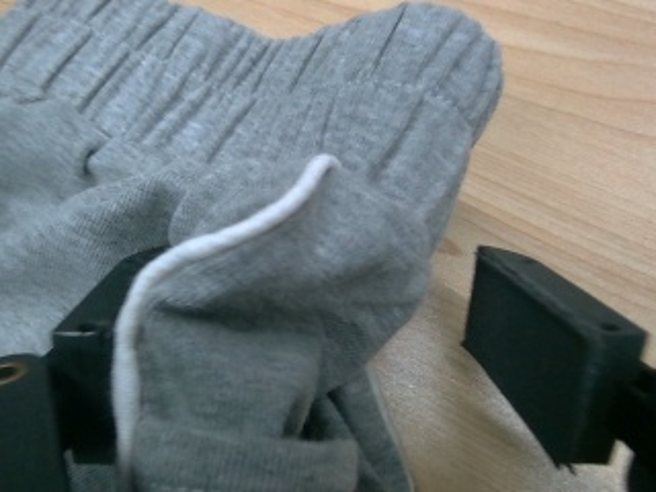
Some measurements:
Operator: For this image, determine the depth of the cloth at [191, 101]. Roughly is fine.
Robot: Roughly 0.10 metres.
Operator: Work out how far the spot at [99, 89] is from the camera's viewpoint. Roughly is fine.
Robot: Estimated at 0.10 metres.
Operator: What distance separates the spot at [529, 292] from the camera? Roughly is fine.
Robot: It's roughly 0.08 metres from the lens.
Operator: Find the distance between the spot at [474, 396] and the camera. Roughly is fine.
Robot: Around 0.11 metres.
Operator: Give the depth of the spot at [228, 46] relative to the camera. Roughly is fine.
Robot: The camera is 0.11 metres from the spot at [228, 46].
Operator: The spot at [179, 183] nearer to the lens than the spot at [583, 148]? (yes/no)
Robot: yes
Operator: What distance is there between the spot at [529, 292] and the cloth at [191, 101]? Roughly is fine.
Robot: My estimate is 0.08 metres.
